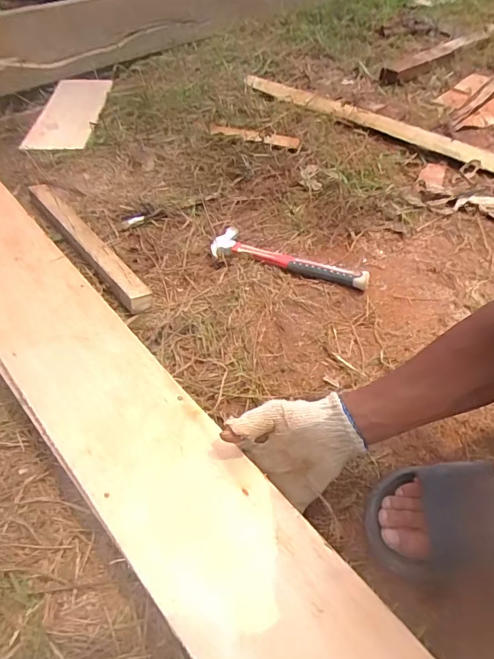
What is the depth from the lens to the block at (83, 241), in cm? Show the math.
Edge pixels: (29, 186), (148, 309)
Actual size across the line of sight ≈ 28.8 cm
Apparent size = √((148 − 29)² + (309 − 186)²) = 171 px
Focal length ≈ 440 px
Depth = focal length × actual size / apparent size = 440 × 28.8 / 171 = 74.1 cm
